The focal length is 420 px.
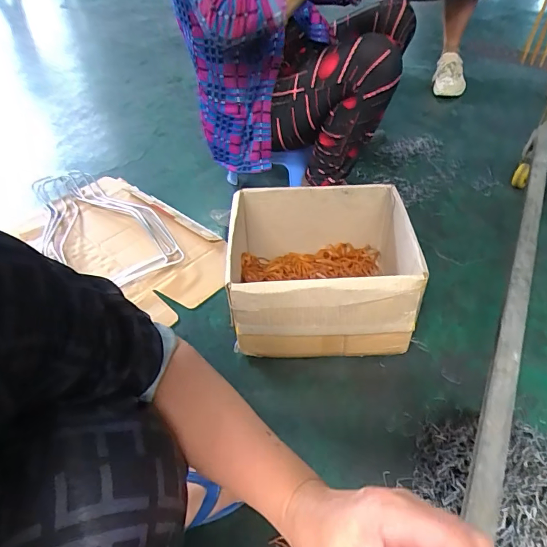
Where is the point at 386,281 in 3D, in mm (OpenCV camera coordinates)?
(171, 13, 630)

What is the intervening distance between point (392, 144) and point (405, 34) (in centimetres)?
32.1

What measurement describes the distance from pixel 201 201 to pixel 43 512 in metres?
1.011

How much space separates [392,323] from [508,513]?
0.289 metres

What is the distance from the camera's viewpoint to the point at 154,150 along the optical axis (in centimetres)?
133.7

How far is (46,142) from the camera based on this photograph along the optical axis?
1.500 meters

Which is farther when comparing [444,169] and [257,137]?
[444,169]

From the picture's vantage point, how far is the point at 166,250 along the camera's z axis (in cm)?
98.5

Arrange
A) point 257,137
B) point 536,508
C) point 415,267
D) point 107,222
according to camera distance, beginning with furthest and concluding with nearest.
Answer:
point 107,222
point 257,137
point 415,267
point 536,508

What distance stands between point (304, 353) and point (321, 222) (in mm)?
280

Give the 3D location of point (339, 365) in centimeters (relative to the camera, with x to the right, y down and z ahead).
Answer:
(12.2, 16.9, 76.6)

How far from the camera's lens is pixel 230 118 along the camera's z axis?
3.103 feet

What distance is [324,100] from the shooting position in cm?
84.9

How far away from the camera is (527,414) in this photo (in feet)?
2.196

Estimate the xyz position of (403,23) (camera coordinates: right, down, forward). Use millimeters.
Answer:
(322, -621, 1034)

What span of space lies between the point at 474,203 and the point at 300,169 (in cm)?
45.3

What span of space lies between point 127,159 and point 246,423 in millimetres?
1219

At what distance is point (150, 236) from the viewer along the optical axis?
101.2cm

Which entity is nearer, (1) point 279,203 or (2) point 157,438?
(2) point 157,438

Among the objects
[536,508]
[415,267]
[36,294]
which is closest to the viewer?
[36,294]

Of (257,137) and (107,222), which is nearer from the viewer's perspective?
(257,137)

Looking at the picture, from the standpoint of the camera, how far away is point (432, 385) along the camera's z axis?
716mm

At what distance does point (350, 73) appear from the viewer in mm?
774
